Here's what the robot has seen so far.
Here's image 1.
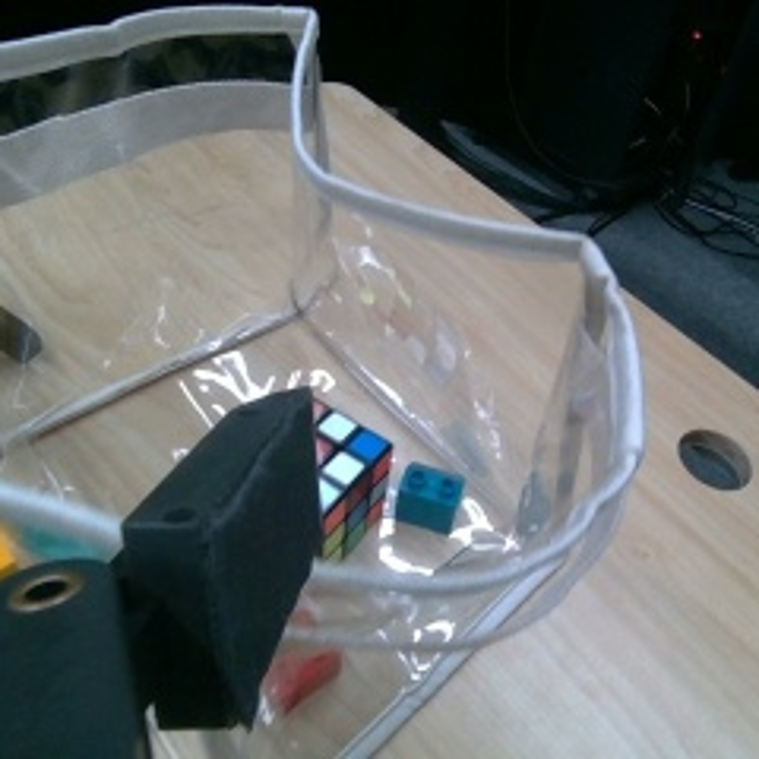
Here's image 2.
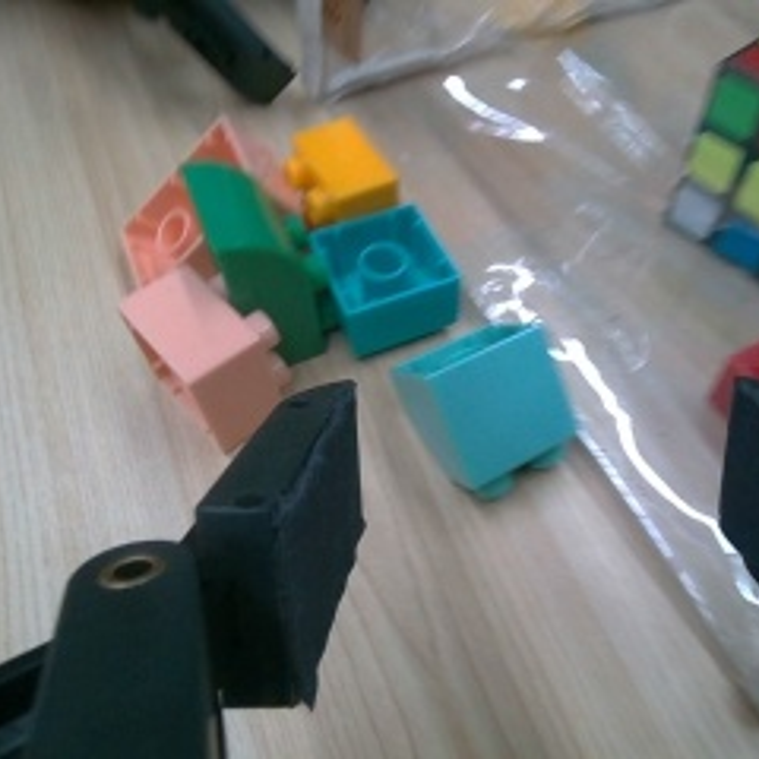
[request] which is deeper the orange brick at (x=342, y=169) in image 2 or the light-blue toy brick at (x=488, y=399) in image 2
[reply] The orange brick
